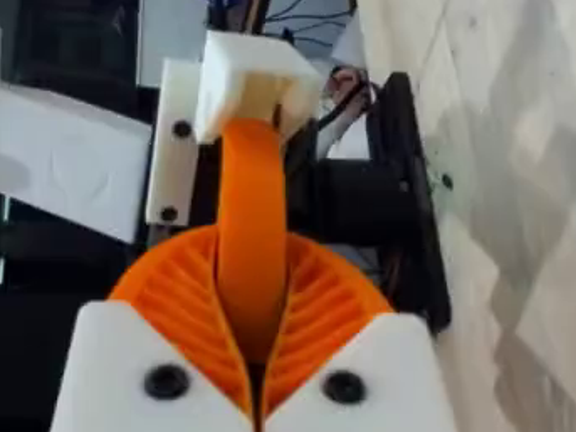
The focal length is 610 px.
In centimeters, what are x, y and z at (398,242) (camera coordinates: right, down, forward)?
(7.7, 1.9, 43.7)

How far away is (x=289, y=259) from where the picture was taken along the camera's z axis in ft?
0.573

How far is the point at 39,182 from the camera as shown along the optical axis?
292mm

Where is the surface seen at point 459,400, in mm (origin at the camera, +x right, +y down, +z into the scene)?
(105, 114, 386)

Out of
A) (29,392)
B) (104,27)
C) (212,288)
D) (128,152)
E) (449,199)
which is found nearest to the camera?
(212,288)

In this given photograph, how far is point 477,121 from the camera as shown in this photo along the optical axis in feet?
1.242

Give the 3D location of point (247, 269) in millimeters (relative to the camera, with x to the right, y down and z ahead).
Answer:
(-11, 15, 168)

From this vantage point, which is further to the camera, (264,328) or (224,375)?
(264,328)

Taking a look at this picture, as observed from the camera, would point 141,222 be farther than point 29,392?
No

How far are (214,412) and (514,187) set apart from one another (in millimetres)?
257

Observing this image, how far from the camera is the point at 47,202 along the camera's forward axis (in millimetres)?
294

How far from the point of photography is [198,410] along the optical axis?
0.130 m

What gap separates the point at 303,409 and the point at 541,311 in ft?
0.724

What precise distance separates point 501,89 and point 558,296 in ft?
0.401

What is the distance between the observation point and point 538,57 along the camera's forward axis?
0.325 m

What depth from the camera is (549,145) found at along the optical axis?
313mm

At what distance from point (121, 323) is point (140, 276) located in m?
0.018

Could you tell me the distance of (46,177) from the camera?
29.1 centimetres

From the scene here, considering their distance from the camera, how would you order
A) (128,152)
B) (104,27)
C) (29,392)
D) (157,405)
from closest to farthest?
(157,405), (128,152), (29,392), (104,27)

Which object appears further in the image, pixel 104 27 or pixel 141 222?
pixel 104 27

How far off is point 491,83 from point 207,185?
19.7cm

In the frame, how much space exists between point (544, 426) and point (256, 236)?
8.48 inches

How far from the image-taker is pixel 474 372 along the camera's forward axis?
1.216 feet
